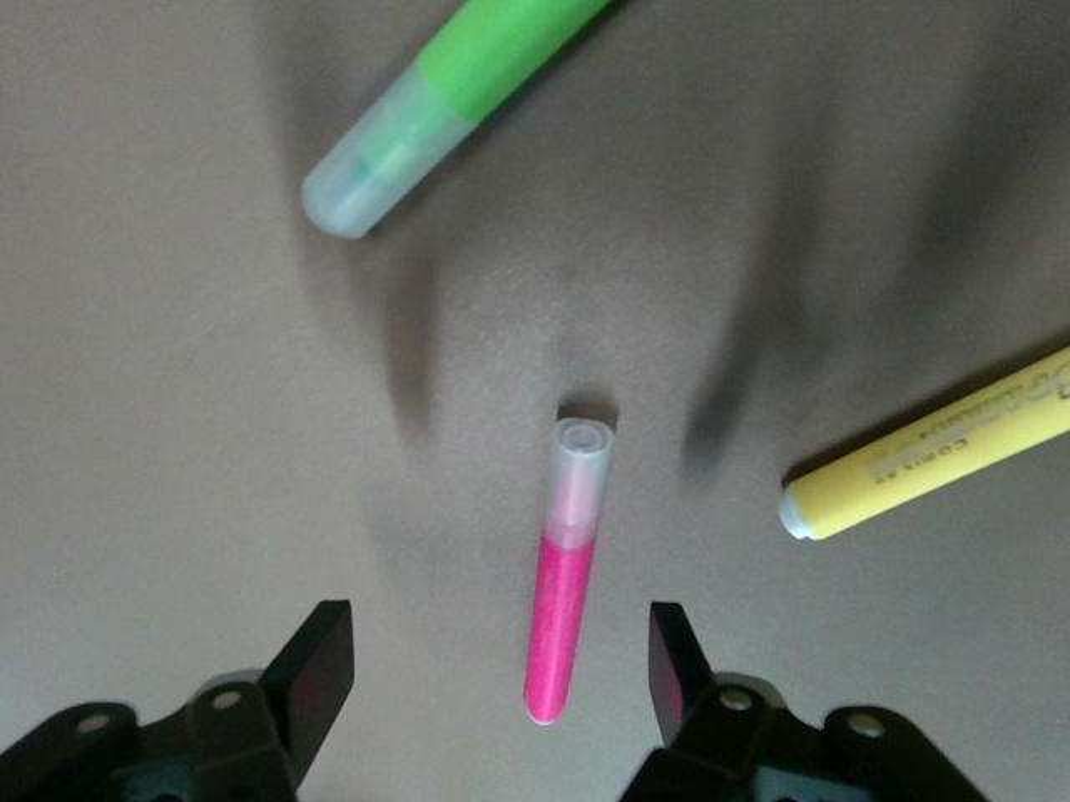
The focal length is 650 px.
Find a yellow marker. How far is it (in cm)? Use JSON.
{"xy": [1020, 410], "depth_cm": 13.8}
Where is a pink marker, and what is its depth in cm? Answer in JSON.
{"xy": [580, 451], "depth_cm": 15.9}
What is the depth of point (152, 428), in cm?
19.0
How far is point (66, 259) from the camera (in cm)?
15.8
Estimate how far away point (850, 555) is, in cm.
18.5
